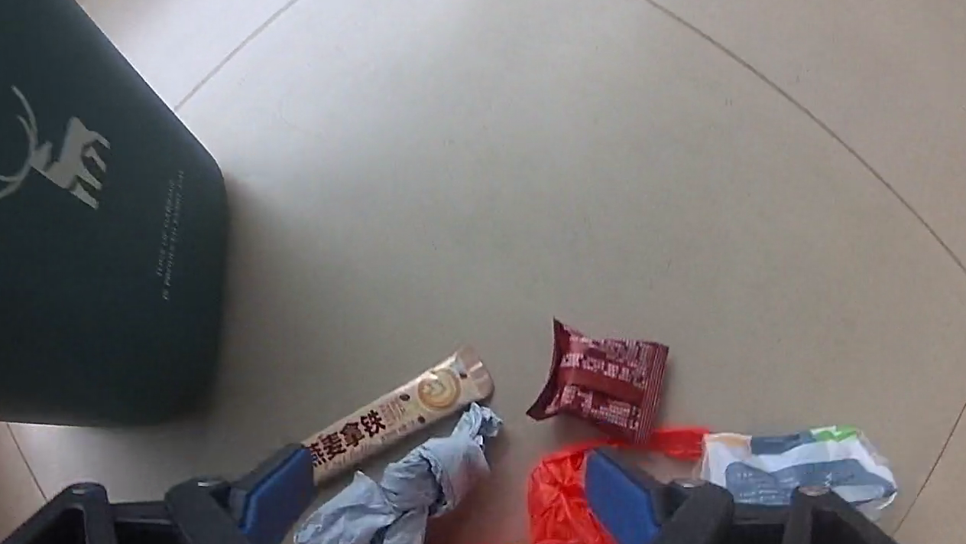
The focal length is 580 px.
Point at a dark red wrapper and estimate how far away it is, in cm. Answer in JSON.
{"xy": [603, 382], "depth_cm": 30.2}
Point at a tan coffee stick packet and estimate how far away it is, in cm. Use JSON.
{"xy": [404, 413], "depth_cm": 32.7}
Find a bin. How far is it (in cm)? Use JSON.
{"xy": [7, 229], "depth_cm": 18.0}
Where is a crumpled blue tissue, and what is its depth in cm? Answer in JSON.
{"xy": [404, 505], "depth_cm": 28.9}
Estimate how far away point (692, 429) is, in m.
0.295
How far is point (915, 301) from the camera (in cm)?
30.7
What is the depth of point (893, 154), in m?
0.329
